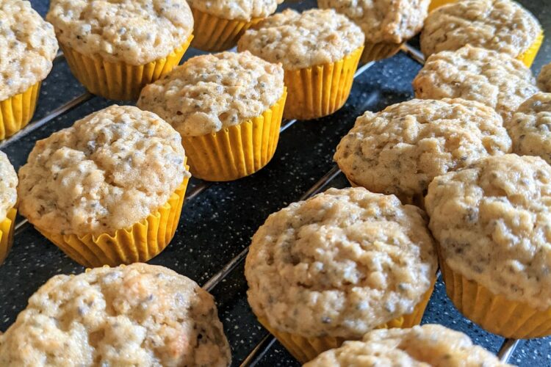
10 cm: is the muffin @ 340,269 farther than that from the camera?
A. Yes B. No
A. Yes
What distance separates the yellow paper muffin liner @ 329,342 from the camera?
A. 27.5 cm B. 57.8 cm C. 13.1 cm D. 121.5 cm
A. 27.5 cm
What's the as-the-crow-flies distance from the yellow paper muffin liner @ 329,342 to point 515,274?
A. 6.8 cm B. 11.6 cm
A. 6.8 cm
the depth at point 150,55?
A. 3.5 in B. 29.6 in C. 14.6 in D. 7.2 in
C. 14.6 in
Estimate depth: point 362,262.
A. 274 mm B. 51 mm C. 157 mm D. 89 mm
A. 274 mm
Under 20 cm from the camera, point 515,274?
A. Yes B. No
B. No
